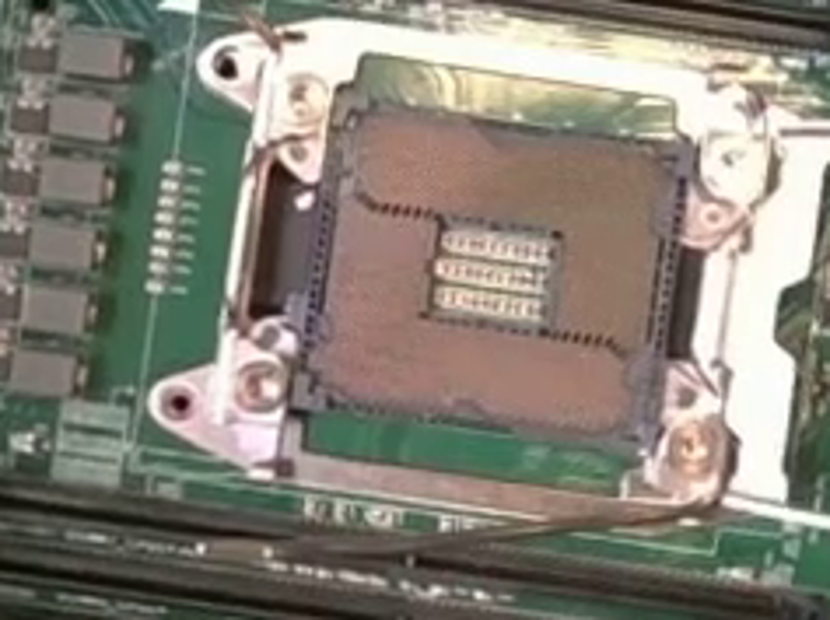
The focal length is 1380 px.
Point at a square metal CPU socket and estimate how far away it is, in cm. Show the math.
Pixel: (495, 278)
Edges: (317, 252), (675, 297)
Apparent size = √((675 - 317)² + (297 - 252)²) = 361 px
Physical size ≈ 5.9 cm
Depth = focal length · physical size / apparent size = 1380 · 5.9 / 361 = 22.6 cm
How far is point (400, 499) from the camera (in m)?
0.227
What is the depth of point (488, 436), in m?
0.227
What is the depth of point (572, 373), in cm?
22.6
